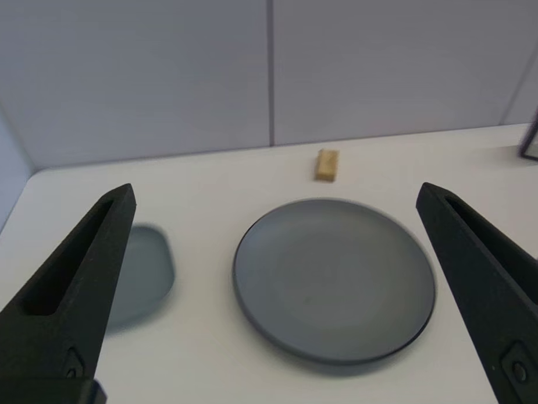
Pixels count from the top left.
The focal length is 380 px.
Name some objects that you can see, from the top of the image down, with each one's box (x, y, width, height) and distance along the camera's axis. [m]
- small wooden block: [315, 149, 24, 33], 0.561 m
- gray round plate: [233, 199, 203, 165], 0.430 m
- dark gray object: [108, 225, 66, 104], 0.461 m

